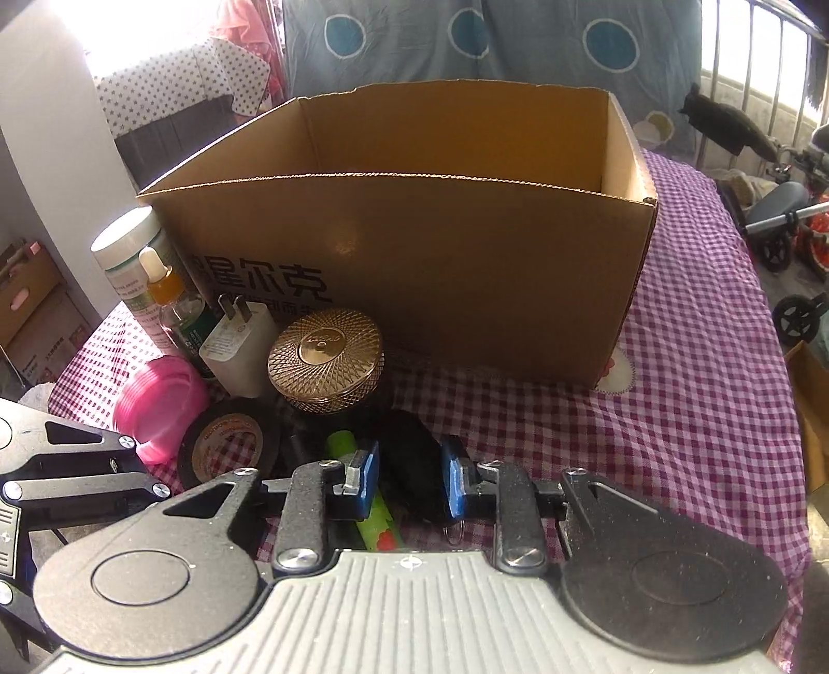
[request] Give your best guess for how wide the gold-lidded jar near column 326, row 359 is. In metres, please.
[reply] The gold-lidded jar near column 326, row 359: about 0.052 metres.
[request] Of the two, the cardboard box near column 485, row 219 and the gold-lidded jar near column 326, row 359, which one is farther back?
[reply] Looks like the gold-lidded jar.
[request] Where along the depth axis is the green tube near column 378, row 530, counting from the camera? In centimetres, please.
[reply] Roughly 14.0 centimetres.
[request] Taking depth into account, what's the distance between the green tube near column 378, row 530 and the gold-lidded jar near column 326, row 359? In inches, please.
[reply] 2.9 inches
